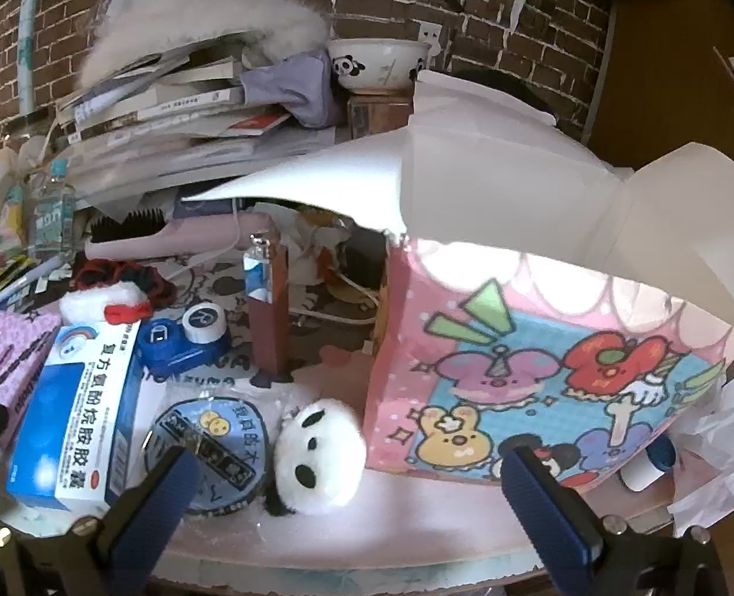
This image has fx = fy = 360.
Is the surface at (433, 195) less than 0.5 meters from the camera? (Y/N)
Y
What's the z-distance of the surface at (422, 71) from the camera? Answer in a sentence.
Measured from the camera, the surface at (422, 71) is 0.299 meters away.
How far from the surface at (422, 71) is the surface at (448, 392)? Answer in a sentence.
A string stretched from the surface at (448, 392) to the surface at (422, 71) would measure 0.314 meters.
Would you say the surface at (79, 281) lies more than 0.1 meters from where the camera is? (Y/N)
Y
